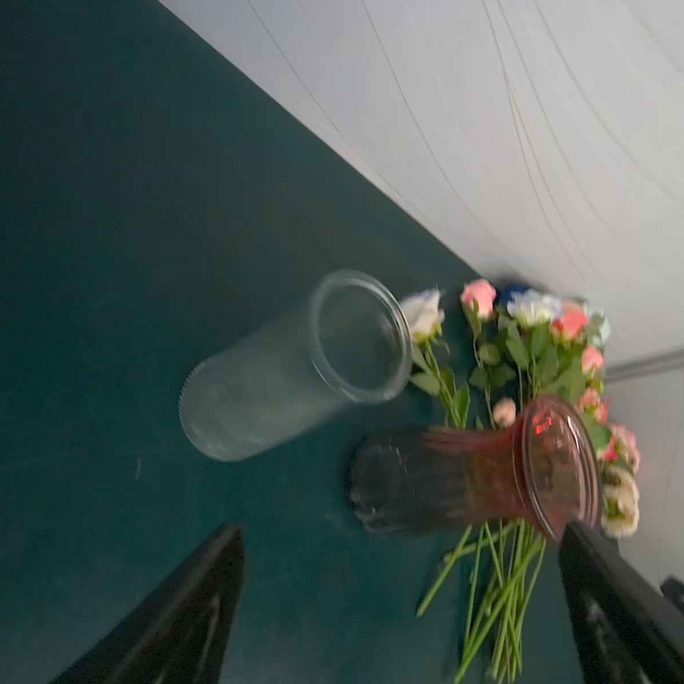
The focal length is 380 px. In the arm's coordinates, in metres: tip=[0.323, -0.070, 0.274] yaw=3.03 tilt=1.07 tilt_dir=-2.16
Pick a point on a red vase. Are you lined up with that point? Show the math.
Red vase: at (545, 488)
Spot straight below the gripper: (159, 529)
Gap right in the picture ≈ 0.184 m
Gap up in the picture ≈ 0.023 m
Picture right, in the arm's axes = (cos(yaw), sin(yaw)) = (cos(3.03), sin(3.03)) = (-0.994, 0.111)
Picture up, in the arm's axes = (-sin(yaw), cos(yaw)) = (-0.111, -0.994)
Move = gap right × picture right + gap up × picture up = 0.184 × (-0.994, 0.111) + 0.023 × (-0.111, -0.994) = (-0.185, -0.002) m
New position = tip + move = (0.323, -0.070) + (-0.185, -0.002) = (0.138, -0.072) m
Distance to move = √((-0.185)² + (-0.002)²) = 0.185 m
Lined up (within 0.02 m)? 0.185 ≥ 0.02, so no
